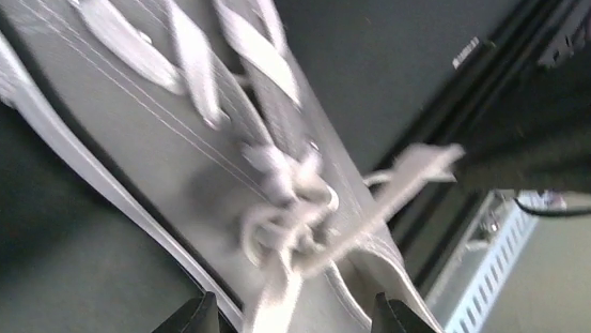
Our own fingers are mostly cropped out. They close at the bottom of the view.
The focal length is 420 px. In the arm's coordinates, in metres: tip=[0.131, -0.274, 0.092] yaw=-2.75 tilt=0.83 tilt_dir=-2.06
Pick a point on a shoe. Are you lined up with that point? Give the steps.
Shoe: pixel (126, 31)
Where the gripper would land if lowered vertically: (152, 266)
Error right in the picture ~ -0.026 m
Error up in the picture ~ 0.073 m
Picture right, in the arm's axes = (cos(yaw), sin(yaw)) = (cos(-2.75), sin(-2.75)) = (-0.924, -0.382)
Picture up, in the arm's axes = (-sin(yaw), cos(yaw)) = (0.382, -0.924)
Move = error right * picture right + error up * picture up = -0.026 * (-0.924, -0.382) + 0.073 * (0.382, -0.924) = (0.052, -0.058) m
Target = tip + move = (0.131, -0.274) + (0.052, -0.058) = (0.183, -0.332) m
Distance to move = sqrt(0.052**2 + (-0.058)**2) = 0.078 m
Lined up (within 0.02 m)? 0.078 >= 0.02, so no
